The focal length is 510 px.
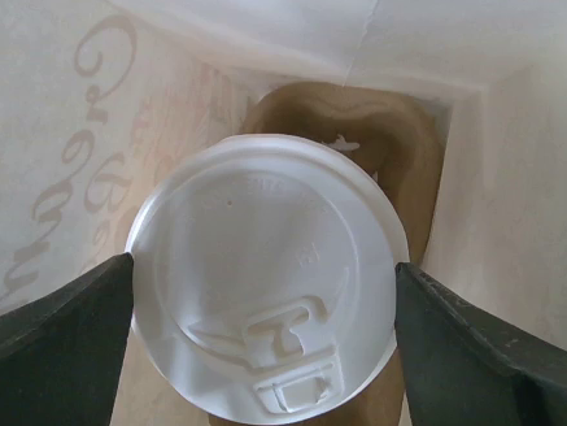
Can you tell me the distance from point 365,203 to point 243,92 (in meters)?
0.135

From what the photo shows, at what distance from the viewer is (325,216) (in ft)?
0.451

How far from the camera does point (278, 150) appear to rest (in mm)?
133

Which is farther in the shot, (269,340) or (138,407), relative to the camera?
(138,407)

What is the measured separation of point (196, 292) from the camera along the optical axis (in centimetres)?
14.6

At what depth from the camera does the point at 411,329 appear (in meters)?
0.128

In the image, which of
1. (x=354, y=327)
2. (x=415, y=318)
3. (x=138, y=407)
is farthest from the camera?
(x=138, y=407)

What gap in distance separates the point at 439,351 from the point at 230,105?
6.61 inches

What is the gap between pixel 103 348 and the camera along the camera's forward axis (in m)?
0.119

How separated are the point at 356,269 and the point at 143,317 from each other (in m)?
0.063

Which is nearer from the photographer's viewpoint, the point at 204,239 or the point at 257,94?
the point at 204,239

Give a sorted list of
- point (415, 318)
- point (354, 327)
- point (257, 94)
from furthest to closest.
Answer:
point (257, 94) → point (354, 327) → point (415, 318)

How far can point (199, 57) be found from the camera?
0.736 ft

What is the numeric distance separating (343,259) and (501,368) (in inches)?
2.64

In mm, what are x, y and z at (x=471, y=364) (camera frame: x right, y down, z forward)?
(33, 26, 88)

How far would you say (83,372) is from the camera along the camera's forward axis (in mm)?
108

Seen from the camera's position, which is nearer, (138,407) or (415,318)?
(415,318)

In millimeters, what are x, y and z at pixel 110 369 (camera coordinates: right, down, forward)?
(-43, 39, 125)

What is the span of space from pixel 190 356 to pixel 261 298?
2.8 cm

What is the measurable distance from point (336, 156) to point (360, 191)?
11 millimetres

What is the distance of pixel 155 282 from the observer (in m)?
0.145

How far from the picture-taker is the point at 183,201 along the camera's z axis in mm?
139

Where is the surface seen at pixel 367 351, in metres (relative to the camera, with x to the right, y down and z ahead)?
(0.024, 0.040, 0.145)
